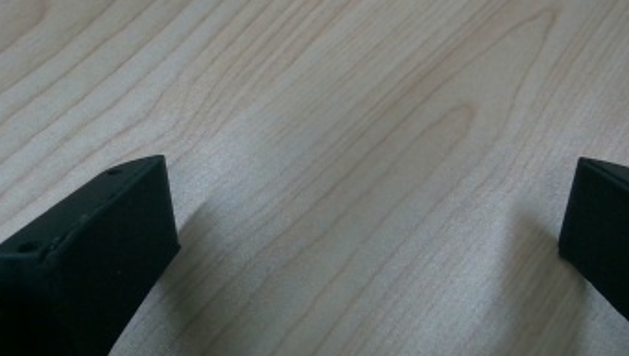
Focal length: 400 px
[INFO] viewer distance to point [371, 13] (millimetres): 125
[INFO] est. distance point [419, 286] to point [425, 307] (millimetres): 5
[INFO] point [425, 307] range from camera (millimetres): 91
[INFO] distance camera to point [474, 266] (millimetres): 94
